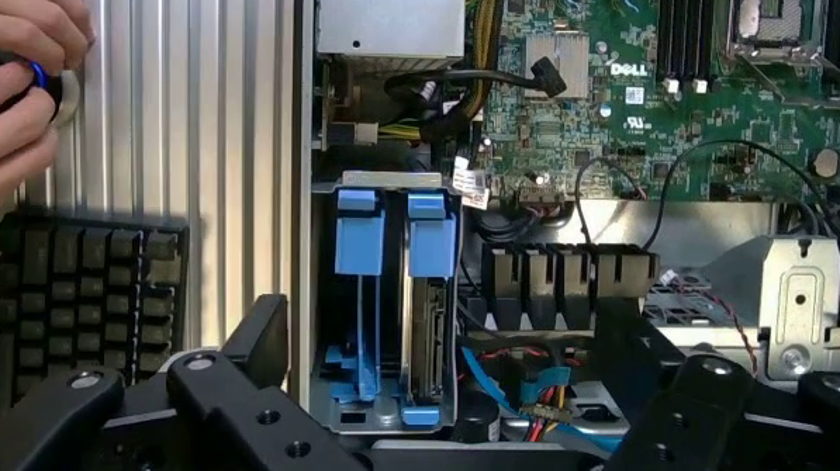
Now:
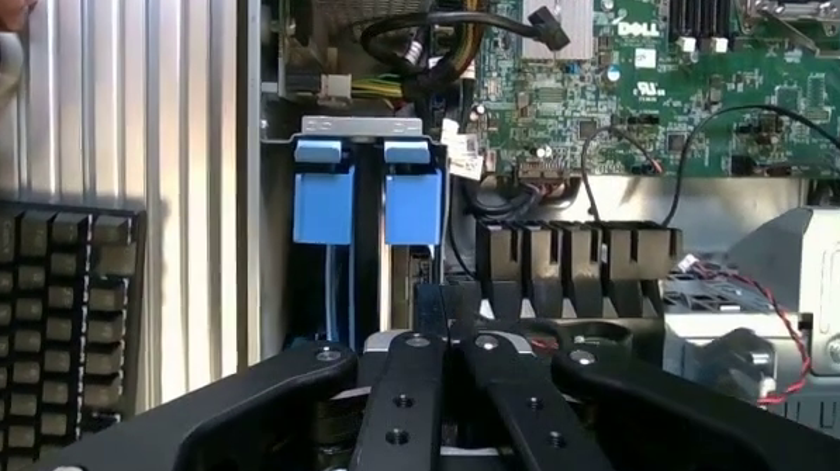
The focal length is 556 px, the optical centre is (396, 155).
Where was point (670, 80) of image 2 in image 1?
[656, 115]
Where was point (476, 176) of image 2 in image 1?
[483, 206]
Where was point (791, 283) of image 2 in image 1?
[753, 301]
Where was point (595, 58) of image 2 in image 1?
[590, 95]
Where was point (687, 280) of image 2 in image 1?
[667, 293]
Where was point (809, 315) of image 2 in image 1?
[767, 329]
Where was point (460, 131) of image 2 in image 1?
[470, 166]
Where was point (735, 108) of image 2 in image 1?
[713, 142]
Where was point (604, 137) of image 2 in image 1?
[596, 165]
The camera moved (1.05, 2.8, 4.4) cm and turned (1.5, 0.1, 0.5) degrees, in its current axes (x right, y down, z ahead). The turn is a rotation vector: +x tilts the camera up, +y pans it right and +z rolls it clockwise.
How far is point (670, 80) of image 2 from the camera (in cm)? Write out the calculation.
Match in image 1: (656, 115)
Lens distortion: small
Corrected for the turn = (656, 115) rotated by (-1.5, -0.1, -0.5) degrees = (654, 127)
Parallax in y = 127 - 80 = 47 px
Pixels from centre = 127 - 155 = -28 px
Depth = (focal length × move down - pixels from centre × move ahead) / parallax = (556 × 2.8 - (-28) × 4.4) / 47 = (1556.8 - (-123.2)) / 47 = 1680 / 47 = 35.7 cm
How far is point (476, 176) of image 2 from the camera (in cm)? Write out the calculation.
Match in image 1: (483, 206)
Lens distortion: small
Corrected for the turn = (483, 206) rotated by (-1.5, -0.1, -0.5) degrees = (483, 220)
Parallax in y = 220 - 176 = 44 px
Pixels from centre = 220 - 155 = 65 px
Depth = (focal length × move down - pixels from centre × move ahead) / parallax = (556 × 2.8 - 65 × 4.4) / 44 = (1556.8 - 286) / 44 = 1270.8 / 44 = 28.9 cm
